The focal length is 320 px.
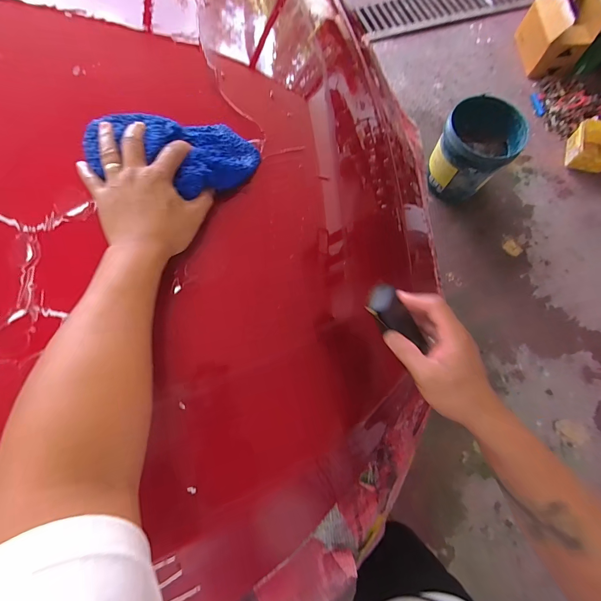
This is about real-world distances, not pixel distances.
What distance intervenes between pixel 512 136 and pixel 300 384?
4.865 feet

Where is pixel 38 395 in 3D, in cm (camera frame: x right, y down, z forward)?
(-18.4, 6.7, 22.7)

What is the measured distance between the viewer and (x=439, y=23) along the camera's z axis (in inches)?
81.98

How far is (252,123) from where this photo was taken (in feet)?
1.655

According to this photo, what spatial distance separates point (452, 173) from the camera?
4.620 feet

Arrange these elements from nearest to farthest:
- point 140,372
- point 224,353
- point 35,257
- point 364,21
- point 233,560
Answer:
point 140,372, point 35,257, point 233,560, point 224,353, point 364,21

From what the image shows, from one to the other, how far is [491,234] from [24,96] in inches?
66.33

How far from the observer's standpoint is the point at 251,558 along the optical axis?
0.539 meters

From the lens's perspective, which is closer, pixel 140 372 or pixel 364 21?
pixel 140 372

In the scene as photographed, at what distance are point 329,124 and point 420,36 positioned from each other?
72.25 inches

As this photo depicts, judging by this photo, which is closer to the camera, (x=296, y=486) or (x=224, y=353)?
(x=296, y=486)

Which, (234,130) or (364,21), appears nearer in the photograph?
(234,130)

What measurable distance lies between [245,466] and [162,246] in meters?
0.469

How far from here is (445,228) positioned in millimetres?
1569

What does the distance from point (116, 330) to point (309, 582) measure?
0.390 m

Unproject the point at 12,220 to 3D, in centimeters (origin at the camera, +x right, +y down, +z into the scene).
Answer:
(-34.1, -9.5, 38.3)

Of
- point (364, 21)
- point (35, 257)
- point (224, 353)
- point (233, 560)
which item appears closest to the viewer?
point (35, 257)

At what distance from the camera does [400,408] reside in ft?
1.653

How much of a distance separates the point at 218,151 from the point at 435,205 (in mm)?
1391

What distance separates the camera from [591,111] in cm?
200.7

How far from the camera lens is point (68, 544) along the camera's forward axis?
17.2cm

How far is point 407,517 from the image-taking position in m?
1.225

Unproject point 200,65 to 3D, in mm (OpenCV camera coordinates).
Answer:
(-156, -369, 508)
